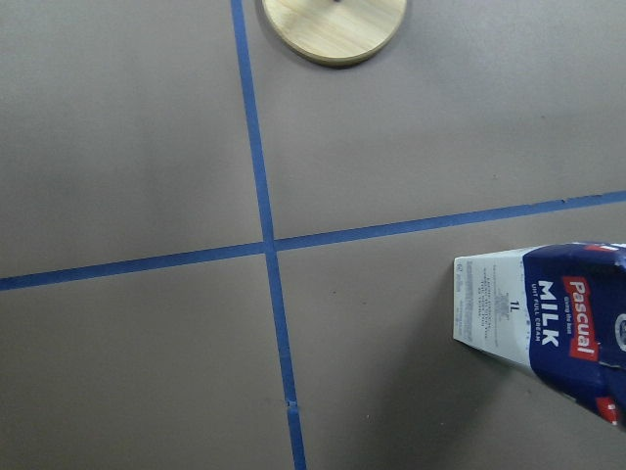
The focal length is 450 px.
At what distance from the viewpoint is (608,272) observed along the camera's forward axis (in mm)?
222

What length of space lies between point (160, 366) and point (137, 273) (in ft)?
0.26

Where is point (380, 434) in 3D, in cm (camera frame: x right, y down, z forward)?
(5.6, 16.6, 38.5)

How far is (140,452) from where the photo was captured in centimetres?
36.8

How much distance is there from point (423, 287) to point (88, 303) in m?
0.28

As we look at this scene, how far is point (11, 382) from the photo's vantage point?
362mm

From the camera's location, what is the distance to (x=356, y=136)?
39.5cm

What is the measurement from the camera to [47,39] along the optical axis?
1.238 ft

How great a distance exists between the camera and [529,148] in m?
0.41

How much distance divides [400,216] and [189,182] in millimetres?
182

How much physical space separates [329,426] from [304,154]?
231mm

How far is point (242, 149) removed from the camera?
1.267 feet

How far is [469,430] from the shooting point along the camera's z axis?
391 mm

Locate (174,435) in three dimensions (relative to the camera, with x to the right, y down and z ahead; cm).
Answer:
(-11.3, 16.1, 37.1)

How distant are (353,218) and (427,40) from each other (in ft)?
0.57

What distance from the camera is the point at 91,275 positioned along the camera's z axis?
371 mm

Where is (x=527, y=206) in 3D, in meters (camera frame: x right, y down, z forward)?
(0.190, -0.028, 0.404)

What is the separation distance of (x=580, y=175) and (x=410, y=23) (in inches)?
8.06
